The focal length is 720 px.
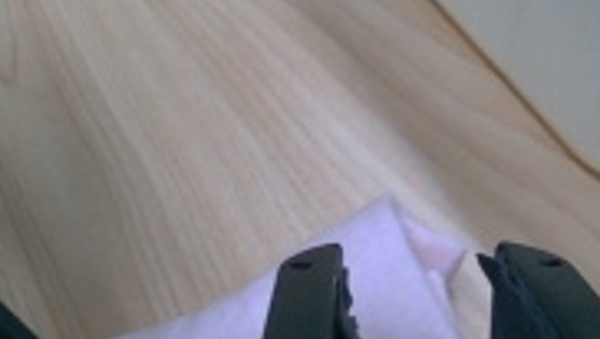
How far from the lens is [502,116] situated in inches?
8.00

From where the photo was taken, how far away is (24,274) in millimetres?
176

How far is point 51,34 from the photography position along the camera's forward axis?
0.784 ft

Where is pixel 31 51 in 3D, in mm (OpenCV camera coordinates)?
(-82, -36, 234)

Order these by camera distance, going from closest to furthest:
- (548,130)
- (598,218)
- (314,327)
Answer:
(314,327)
(598,218)
(548,130)

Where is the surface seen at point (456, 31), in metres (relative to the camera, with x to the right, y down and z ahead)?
(0.050, -0.043, 0.229)

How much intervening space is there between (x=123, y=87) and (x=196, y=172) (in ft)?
0.140

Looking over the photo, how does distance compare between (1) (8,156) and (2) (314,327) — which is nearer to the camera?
(2) (314,327)

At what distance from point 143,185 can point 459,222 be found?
0.083 metres

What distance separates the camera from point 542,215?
0.179 meters

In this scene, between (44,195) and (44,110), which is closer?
(44,195)

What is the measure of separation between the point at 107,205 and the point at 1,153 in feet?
0.124

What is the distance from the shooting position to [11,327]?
11.9 cm

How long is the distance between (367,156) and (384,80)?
0.031 metres

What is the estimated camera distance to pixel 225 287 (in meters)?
0.170

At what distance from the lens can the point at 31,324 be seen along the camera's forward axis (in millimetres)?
167

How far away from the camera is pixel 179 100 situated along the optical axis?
0.704 ft

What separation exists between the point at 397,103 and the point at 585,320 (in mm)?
138

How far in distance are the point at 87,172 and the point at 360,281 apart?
108 mm

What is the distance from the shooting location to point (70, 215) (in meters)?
0.188

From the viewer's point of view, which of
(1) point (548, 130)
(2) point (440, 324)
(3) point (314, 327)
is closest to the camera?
(3) point (314, 327)

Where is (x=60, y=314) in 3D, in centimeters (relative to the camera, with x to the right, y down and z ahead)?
(-5.5, 3.4, 16.8)

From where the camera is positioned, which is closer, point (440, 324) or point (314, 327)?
point (314, 327)
